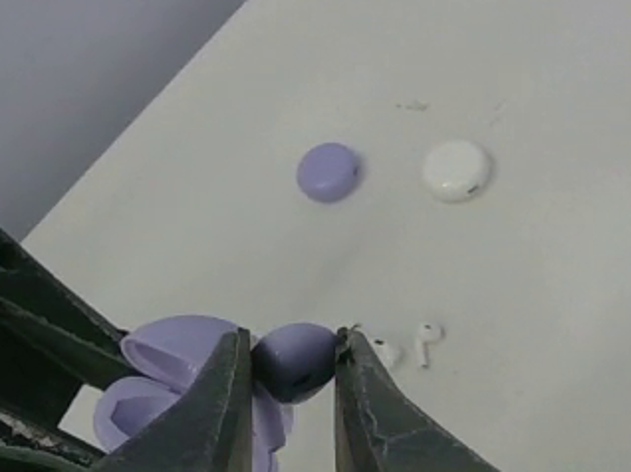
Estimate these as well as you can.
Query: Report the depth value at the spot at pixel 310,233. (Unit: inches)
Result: Roughly 23.5 inches
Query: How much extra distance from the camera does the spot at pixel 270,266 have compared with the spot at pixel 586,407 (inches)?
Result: Roughly 5.9 inches
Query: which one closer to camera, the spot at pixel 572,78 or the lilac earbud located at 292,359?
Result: The lilac earbud located at 292,359
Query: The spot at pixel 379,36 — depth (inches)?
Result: Roughly 26.9 inches
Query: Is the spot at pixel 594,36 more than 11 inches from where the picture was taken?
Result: Yes
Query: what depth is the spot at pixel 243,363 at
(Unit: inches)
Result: Roughly 4.9 inches
